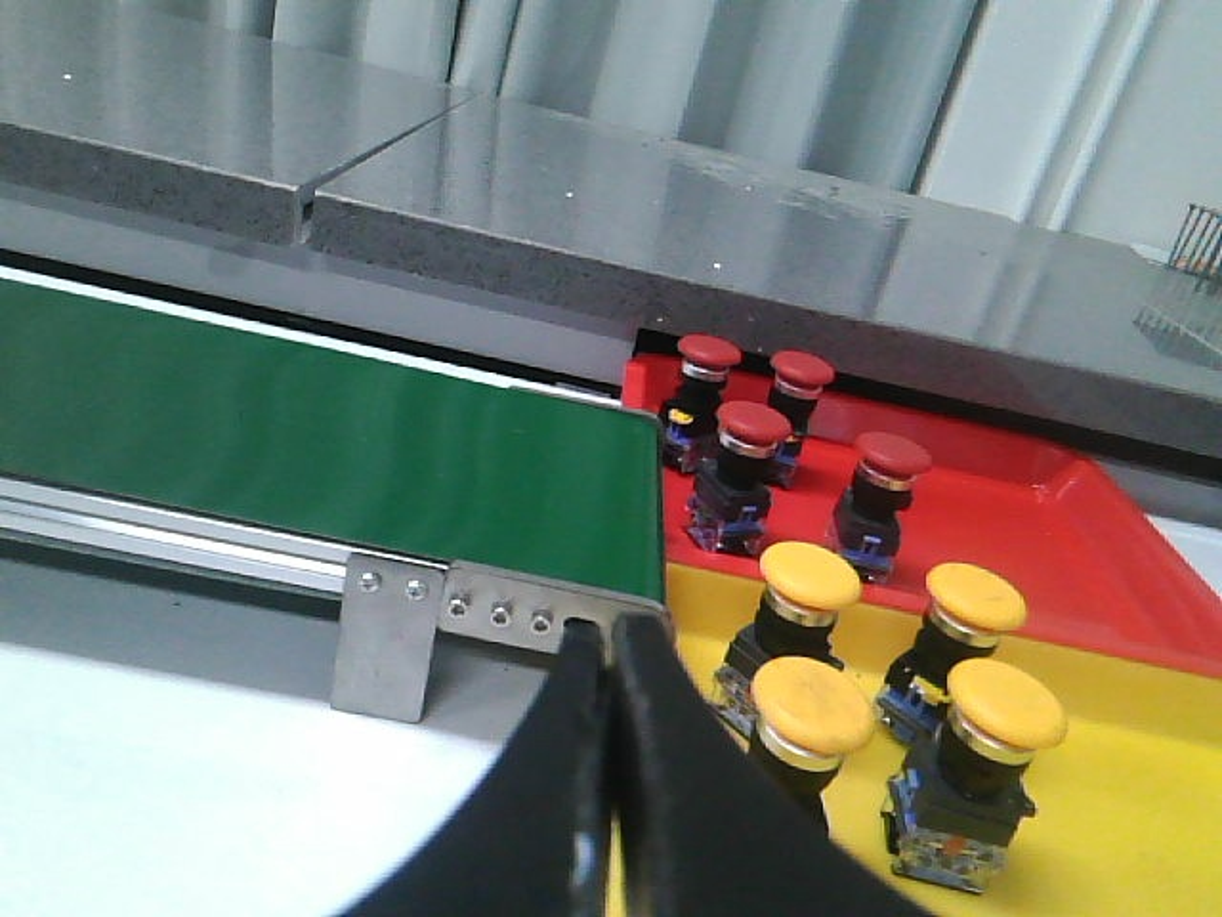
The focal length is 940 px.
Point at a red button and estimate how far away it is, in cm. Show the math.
Location: (888, 453)
Opposite edges: (856, 446), (930, 464)
Size in the image = √((930 - 856)² + (464 - 446)²) = 76 px
True size ≈ 3.6 cm
Distance from the camera = focal length × true size / size in the image = 940 × 3.6 / 76 = 44.5 cm
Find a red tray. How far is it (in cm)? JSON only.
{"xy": [1016, 505], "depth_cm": 62.3}
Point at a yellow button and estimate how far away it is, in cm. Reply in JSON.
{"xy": [812, 705], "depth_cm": 28.2}
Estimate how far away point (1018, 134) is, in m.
1.153
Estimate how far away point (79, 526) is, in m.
0.316
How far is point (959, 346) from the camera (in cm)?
60.6
